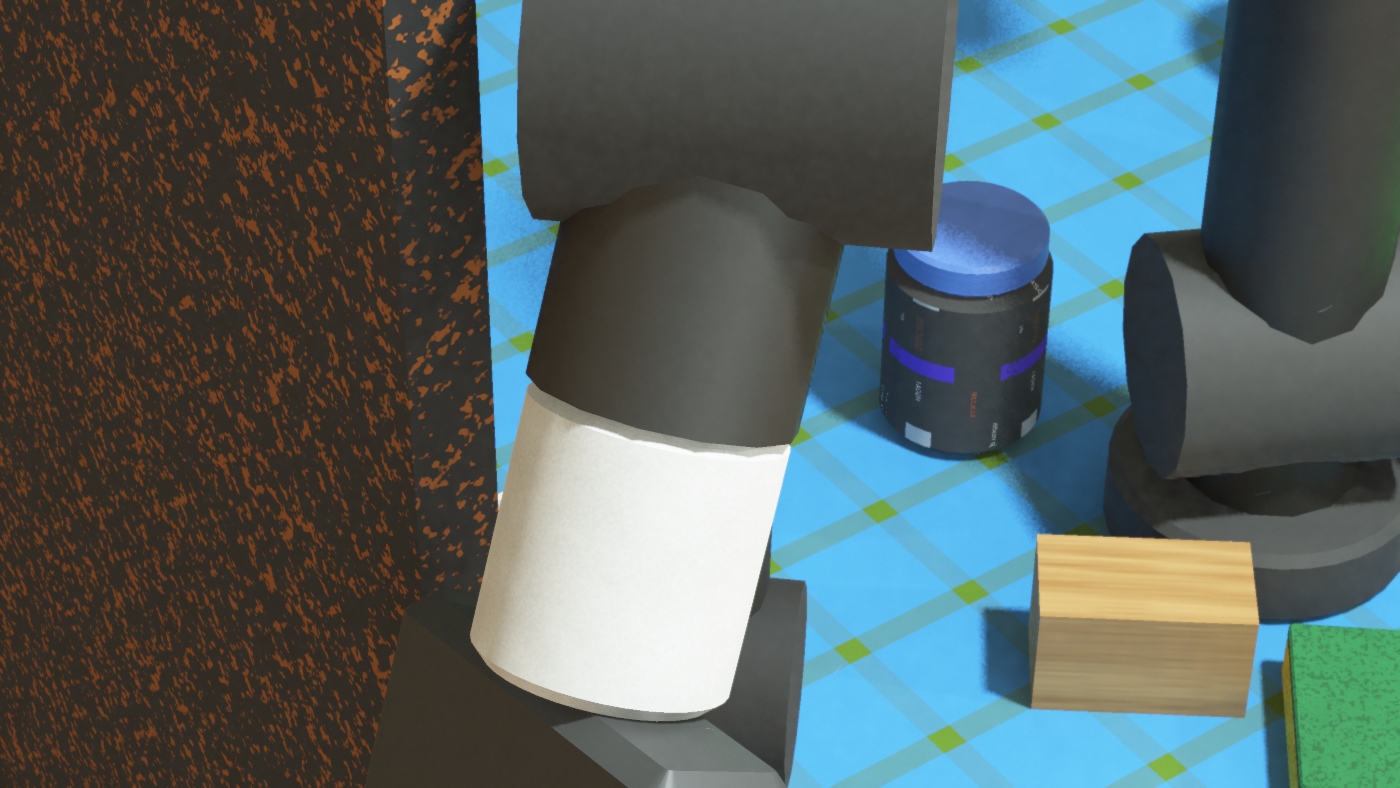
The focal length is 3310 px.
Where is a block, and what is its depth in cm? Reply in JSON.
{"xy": [1142, 626], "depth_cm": 125.2}
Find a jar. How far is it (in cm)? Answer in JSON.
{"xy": [969, 323], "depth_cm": 134.8}
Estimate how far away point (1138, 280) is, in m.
1.318
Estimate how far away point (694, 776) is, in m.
0.605
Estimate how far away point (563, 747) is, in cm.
62.3
